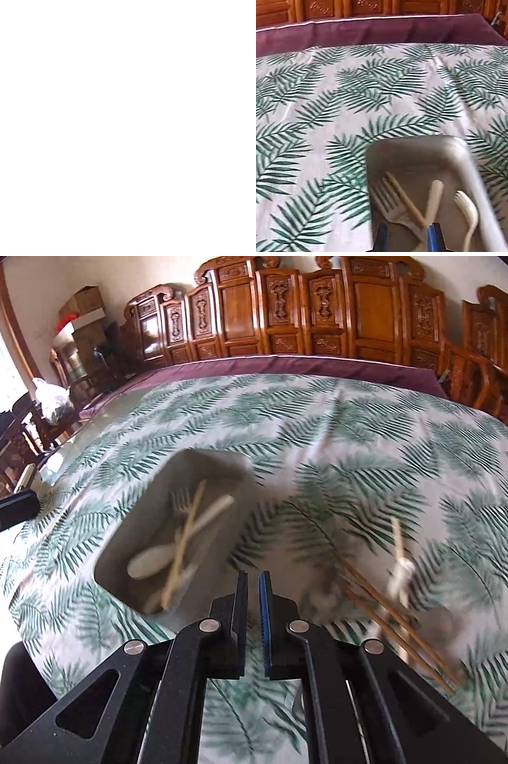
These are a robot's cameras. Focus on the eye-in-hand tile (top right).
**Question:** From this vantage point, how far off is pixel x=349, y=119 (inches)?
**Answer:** 17.8 inches

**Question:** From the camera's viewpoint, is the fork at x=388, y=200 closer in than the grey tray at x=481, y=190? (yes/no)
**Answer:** no

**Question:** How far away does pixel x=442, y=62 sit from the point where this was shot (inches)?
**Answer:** 23.8 inches

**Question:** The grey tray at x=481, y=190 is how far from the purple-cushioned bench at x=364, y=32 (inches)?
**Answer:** 35.3 inches

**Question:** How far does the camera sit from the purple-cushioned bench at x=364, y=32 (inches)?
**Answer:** 41.0 inches

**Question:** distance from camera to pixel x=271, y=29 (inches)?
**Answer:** 45.2 inches

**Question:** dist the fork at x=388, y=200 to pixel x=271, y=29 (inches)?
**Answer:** 43.8 inches

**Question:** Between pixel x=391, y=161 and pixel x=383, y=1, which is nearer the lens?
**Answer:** pixel x=391, y=161

